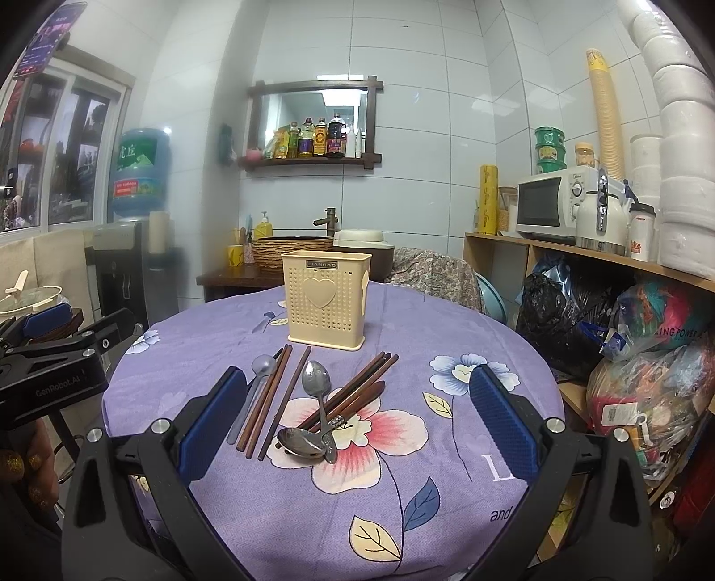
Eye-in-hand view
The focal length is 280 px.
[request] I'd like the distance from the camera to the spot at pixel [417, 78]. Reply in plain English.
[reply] Maybe 123.9cm.
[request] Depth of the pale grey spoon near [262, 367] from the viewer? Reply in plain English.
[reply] It's 35.3cm away.
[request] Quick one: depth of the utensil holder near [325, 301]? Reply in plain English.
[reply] About 44.0cm from the camera.
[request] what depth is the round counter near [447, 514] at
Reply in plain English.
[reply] Close to 15.4cm.
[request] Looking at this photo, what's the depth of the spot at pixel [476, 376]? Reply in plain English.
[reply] I'd estimate 10.2cm.
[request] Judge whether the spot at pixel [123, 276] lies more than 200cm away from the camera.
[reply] no
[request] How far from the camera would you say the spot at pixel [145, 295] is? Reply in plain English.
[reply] Around 85.9cm.
